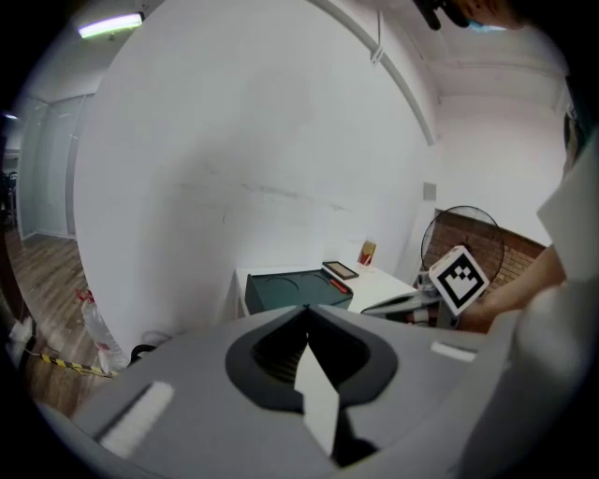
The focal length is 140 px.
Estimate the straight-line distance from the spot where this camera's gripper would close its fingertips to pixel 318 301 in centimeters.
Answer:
21.0

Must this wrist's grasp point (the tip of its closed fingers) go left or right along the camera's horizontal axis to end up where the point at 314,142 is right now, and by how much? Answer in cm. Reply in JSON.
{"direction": "right", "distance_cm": 4.3}

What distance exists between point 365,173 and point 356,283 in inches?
21.33

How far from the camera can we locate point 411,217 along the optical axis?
1192 millimetres

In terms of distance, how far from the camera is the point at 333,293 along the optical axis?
344 mm

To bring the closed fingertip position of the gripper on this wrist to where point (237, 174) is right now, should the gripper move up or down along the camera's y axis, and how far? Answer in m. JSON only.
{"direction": "up", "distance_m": 0.246}

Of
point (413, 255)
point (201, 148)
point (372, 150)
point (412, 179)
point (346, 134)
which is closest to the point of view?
point (201, 148)

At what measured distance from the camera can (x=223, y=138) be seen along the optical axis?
0.321 meters

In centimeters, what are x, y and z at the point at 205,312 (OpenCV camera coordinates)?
(-37.1, 28.3, 45.1)

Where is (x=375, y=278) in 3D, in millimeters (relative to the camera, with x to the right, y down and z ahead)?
(386, 204, 670)

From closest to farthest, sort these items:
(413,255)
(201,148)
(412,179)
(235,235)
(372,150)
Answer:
(201,148)
(235,235)
(372,150)
(412,179)
(413,255)

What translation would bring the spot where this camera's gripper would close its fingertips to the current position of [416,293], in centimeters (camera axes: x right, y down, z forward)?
(18.3, 3.6, 7.7)

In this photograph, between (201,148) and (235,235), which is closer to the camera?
(201,148)

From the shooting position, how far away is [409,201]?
1063 millimetres

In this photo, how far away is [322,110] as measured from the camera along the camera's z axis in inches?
16.94

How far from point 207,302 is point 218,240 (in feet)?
0.824

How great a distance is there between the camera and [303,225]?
561 millimetres

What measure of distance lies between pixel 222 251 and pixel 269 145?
372mm

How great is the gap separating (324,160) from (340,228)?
32.4 centimetres

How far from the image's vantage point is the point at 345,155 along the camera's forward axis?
0.554 metres

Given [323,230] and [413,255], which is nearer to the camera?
[323,230]

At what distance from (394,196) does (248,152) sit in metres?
0.971

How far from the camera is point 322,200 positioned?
0.569 m

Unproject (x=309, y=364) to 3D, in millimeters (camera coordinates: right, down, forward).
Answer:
(15, 242, 220)

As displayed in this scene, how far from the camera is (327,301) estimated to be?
306 millimetres

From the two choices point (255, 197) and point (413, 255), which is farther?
point (413, 255)

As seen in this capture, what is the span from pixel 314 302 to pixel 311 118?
595 mm
